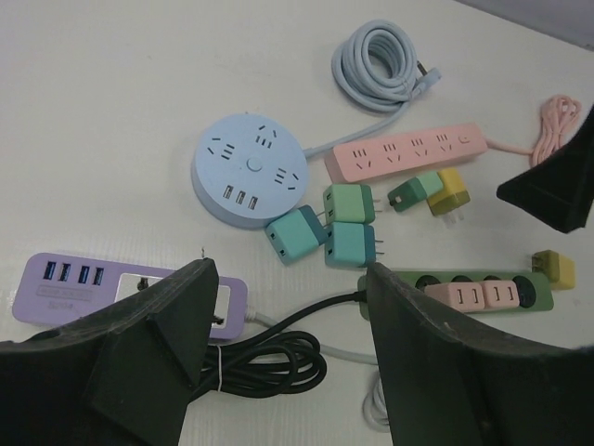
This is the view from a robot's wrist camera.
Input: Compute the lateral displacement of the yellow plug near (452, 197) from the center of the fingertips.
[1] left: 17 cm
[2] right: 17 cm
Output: 2
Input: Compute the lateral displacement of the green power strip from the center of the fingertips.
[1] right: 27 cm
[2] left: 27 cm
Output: 1
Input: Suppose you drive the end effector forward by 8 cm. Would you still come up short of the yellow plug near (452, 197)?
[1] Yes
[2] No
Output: 1
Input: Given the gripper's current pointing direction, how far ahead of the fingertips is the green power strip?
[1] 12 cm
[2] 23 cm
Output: 1
